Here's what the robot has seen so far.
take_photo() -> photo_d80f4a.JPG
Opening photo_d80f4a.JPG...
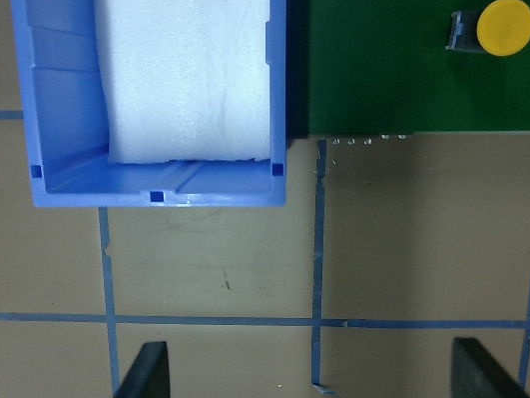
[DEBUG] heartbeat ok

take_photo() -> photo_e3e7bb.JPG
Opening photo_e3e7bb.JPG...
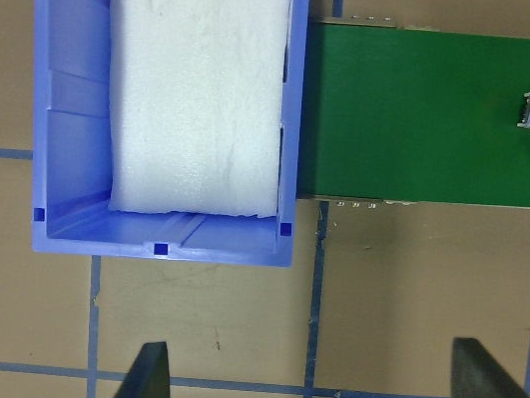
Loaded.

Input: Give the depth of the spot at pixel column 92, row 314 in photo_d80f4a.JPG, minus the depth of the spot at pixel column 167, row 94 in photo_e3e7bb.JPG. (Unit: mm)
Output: 108 mm.
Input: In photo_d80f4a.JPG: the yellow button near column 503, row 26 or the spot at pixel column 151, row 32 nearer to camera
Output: The yellow button near column 503, row 26.
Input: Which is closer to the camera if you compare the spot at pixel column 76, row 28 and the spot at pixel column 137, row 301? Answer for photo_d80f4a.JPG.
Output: The spot at pixel column 76, row 28.
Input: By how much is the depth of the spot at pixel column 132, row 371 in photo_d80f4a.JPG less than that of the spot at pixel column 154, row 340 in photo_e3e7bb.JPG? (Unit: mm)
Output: 408 mm.
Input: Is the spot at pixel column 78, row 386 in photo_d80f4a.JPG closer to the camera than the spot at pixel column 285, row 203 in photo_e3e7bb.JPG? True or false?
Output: False.
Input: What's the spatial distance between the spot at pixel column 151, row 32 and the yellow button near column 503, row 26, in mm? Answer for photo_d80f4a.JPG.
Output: About 305 mm.
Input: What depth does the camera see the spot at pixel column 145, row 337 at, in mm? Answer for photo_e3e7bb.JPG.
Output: About 527 mm.
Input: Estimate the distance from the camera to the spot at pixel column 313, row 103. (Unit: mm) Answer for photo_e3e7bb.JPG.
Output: About 421 mm.
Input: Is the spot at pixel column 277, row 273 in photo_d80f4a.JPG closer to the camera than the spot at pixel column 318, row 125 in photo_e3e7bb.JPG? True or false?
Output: False.
